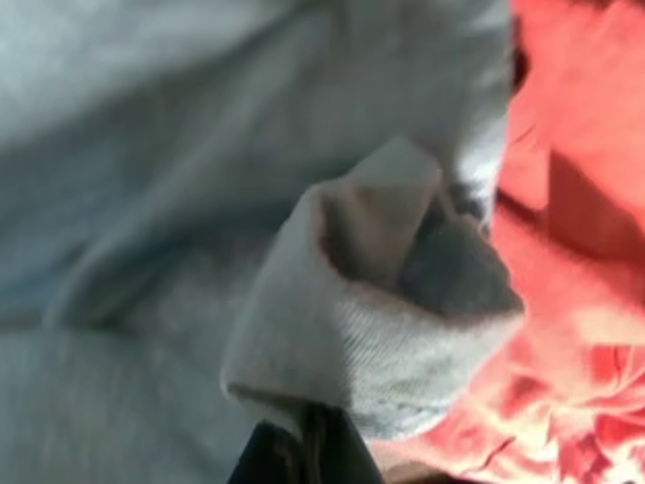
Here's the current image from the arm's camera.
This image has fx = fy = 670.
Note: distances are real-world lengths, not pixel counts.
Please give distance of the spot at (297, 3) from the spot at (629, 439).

about 21.3 cm

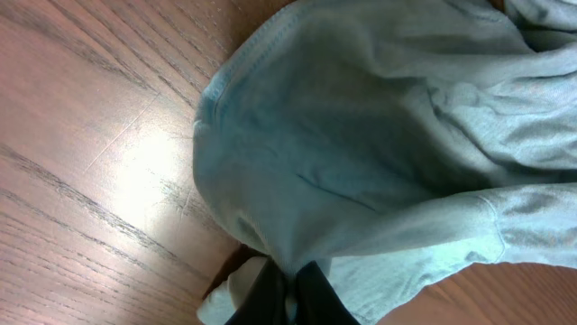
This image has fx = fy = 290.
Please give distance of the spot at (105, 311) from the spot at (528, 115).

about 27.1 cm

